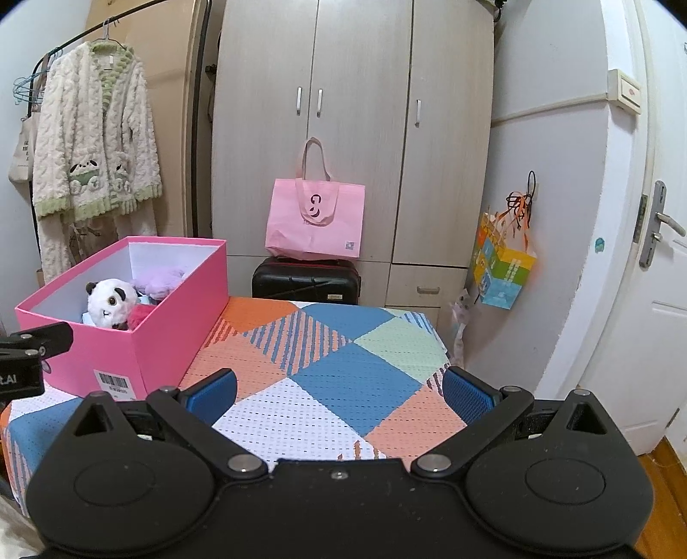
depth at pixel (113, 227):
46.0 inches
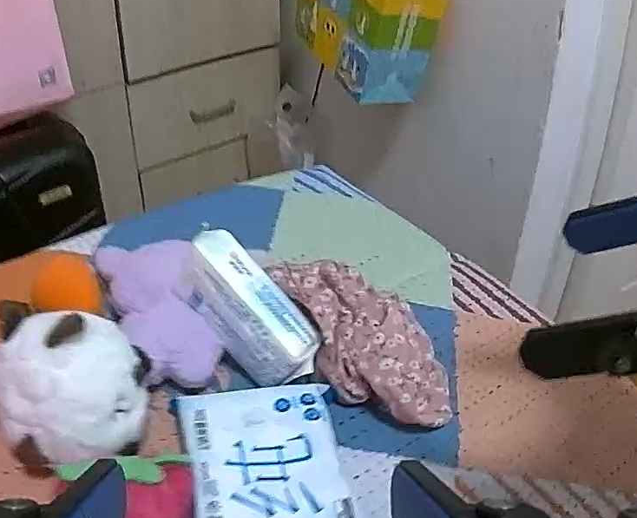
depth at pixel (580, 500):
11.2 inches
